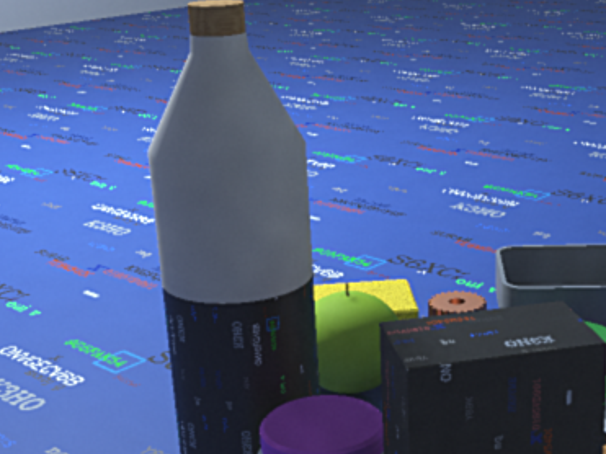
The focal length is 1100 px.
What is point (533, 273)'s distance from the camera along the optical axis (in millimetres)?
1029

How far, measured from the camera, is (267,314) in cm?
61.3

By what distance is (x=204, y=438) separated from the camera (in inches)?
25.20

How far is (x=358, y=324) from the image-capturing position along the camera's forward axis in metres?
0.801

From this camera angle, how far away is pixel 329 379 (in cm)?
80.9

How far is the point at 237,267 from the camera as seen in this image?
60.1cm

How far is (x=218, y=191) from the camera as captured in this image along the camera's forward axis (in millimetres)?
588
